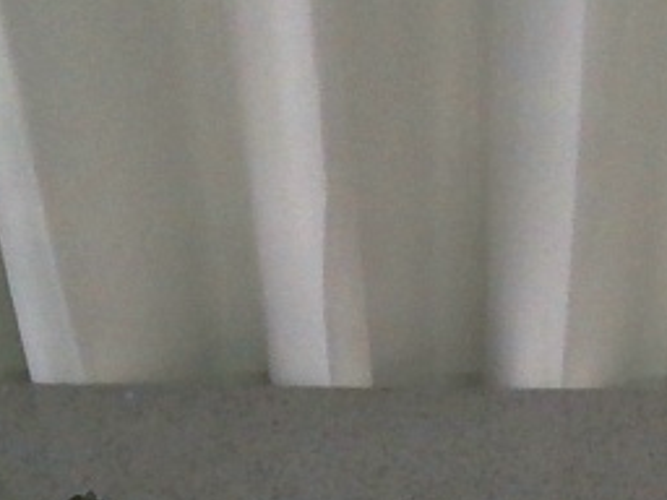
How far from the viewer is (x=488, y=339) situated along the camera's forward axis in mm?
656

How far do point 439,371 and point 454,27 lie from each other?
23.1 cm

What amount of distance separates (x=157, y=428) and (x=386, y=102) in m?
0.23

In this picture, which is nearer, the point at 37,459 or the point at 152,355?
the point at 37,459

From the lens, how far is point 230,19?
1.872ft

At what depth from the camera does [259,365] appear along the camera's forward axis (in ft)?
2.30

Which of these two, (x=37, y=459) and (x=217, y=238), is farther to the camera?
(x=217, y=238)

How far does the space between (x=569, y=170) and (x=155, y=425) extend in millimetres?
282

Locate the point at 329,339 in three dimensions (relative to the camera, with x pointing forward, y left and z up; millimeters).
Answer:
(632, 2, -55)

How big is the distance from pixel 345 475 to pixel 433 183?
180 mm

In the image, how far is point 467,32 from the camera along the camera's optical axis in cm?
57.4

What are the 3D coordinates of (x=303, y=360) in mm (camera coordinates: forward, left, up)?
(653, 18, -70)

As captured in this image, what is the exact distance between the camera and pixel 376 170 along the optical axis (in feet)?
1.97

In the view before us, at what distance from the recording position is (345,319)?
630 mm

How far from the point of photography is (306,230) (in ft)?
1.98

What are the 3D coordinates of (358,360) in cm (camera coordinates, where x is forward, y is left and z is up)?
(65.2, -1.6, -7.0)

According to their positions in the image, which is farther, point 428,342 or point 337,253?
point 428,342

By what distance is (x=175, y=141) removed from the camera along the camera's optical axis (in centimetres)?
64.2

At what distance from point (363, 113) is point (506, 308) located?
0.15m

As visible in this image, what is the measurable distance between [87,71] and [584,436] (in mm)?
349

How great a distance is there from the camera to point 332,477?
0.57 metres
